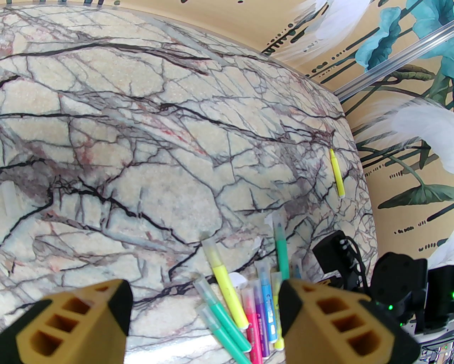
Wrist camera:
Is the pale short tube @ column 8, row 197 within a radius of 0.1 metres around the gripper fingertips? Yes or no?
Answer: No
